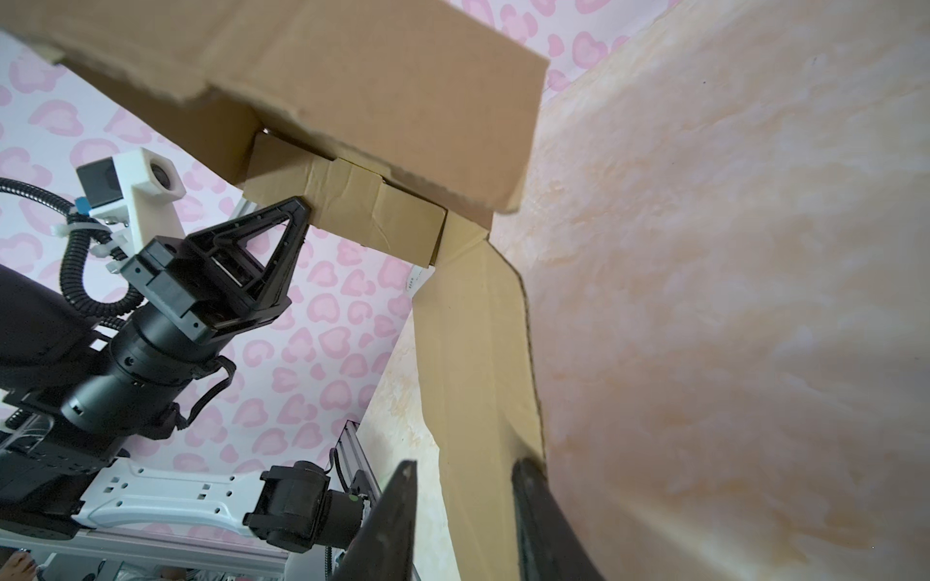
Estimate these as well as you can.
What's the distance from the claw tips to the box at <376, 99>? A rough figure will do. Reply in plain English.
The box at <376, 99> is 9 centimeters away.
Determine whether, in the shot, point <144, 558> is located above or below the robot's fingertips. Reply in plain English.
Point <144, 558> appears below the robot's fingertips in the shot.
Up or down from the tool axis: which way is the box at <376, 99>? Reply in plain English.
The gripper should go up.
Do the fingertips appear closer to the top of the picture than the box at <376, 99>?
No.
